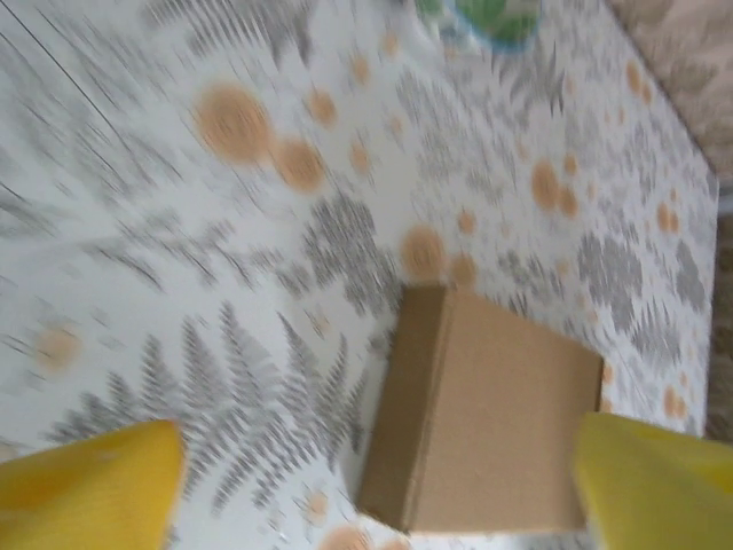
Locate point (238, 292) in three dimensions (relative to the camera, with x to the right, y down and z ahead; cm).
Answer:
(-6.7, 0.9, 22.7)

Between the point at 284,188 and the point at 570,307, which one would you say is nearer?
the point at 284,188

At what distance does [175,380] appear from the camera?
0.677 ft

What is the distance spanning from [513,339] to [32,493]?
27.3 centimetres

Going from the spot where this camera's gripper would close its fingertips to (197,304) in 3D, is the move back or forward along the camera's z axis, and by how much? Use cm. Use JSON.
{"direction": "forward", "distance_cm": 12.1}

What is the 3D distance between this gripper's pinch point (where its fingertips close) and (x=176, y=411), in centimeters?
14.8

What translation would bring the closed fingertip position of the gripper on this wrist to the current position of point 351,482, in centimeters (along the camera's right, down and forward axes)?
(-1.3, 8.8, 17.0)

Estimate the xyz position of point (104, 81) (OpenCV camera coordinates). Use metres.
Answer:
(-0.117, -0.085, 0.194)

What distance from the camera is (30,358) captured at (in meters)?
0.17

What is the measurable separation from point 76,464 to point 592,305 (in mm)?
471

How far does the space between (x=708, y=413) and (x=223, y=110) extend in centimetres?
80.7

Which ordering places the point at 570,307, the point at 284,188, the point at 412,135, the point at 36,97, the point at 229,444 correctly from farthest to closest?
the point at 570,307 > the point at 412,135 > the point at 284,188 > the point at 229,444 > the point at 36,97

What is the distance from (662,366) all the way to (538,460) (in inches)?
13.87

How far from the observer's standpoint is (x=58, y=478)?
0.231 ft

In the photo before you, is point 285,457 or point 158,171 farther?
point 285,457

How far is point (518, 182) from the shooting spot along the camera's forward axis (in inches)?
15.05

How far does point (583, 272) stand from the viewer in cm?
44.5

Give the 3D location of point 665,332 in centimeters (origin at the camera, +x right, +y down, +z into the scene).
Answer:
(38.1, 7.4, 57.0)

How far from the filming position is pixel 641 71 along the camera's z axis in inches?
22.21

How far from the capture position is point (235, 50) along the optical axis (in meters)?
0.23

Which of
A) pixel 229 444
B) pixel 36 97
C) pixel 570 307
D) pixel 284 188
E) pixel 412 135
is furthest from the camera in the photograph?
pixel 570 307

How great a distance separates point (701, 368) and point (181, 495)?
722 mm

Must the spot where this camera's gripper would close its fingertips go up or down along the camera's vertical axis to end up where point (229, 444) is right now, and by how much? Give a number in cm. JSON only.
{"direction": "down", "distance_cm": 4.9}

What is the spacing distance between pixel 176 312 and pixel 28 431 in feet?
0.23

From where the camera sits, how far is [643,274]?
53.4cm

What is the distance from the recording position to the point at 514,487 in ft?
0.96

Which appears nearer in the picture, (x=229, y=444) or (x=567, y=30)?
(x=229, y=444)
